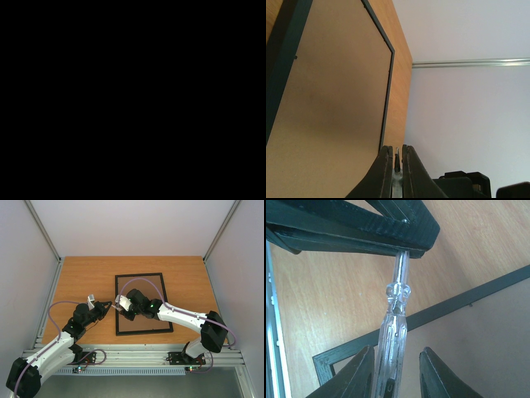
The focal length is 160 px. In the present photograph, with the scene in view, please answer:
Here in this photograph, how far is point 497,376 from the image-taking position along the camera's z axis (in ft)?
0.704

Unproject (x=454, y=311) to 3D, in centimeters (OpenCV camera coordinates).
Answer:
(8.6, 2.0, 24.0)

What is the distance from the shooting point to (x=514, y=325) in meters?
0.237

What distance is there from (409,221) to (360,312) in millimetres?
193

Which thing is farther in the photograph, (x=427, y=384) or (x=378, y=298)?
(x=378, y=298)

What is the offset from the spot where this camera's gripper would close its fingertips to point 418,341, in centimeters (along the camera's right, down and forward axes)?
(2.9, 2.7, 13.0)

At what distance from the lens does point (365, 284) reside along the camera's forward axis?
0.877 ft

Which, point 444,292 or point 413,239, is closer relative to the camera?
point 413,239

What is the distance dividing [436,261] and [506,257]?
0.435 ft

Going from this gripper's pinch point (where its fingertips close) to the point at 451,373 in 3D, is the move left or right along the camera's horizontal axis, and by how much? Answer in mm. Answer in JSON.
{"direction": "right", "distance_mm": 20}

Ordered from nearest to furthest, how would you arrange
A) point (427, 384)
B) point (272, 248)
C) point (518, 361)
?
point (427, 384), point (518, 361), point (272, 248)

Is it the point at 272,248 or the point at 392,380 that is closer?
the point at 392,380

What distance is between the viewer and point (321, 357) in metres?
0.209

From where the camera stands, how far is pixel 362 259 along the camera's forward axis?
0.282 m

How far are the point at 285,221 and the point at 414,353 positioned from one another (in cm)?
20.2

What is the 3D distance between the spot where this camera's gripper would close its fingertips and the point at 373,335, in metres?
0.135

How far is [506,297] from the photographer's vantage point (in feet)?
0.820

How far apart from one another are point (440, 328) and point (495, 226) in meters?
0.243

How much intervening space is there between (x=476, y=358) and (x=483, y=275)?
14.3 centimetres

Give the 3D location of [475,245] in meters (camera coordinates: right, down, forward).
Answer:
(0.147, -0.098, 0.301)

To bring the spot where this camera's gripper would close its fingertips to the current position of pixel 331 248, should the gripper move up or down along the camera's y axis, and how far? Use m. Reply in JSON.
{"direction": "up", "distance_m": 0.061}

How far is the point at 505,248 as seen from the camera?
30.1cm

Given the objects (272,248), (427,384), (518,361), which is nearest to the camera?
(427,384)

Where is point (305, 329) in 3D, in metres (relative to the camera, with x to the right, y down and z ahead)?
(-0.137, 0.047, 0.240)

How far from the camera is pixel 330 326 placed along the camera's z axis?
0.243 meters

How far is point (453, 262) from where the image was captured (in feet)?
0.942

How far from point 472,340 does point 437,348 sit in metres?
0.054
